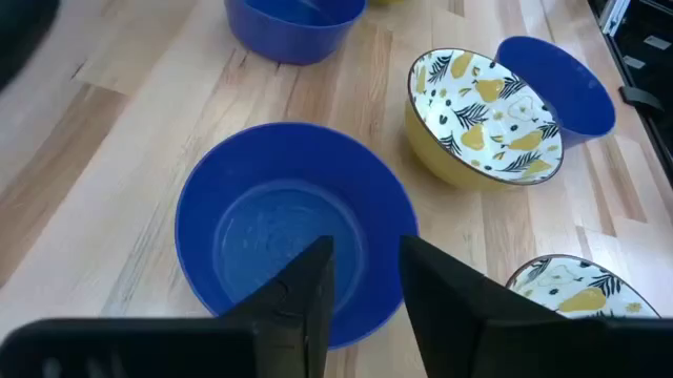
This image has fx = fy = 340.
How far in front of the end effector tip, along its axis, is the patterned bowl at <482, 129> in millimetres? No need to be exact. Number only.
Answer:
193
how far do I still have to push forward to be even with the blue bowl at <292, 30>
[millimetres] No need to be exact. Number only.
Answer:
185
How far do I need to slide sideways to line up with the blue bowl at <292, 30> in millimetres? No need to be exact.
Answer:
left: 46
The patterned bowl at <482, 129> is the target. How far do I shift sideways and vertically to align in millimetres? No need to be exact.
Answer:
right: 111, then up: 7
Based on the wrist camera, what up or down move of the end effector aligns it with the blue bowl at <292, 30> in millimetres? No need to be exact.
Answer:
up: 83
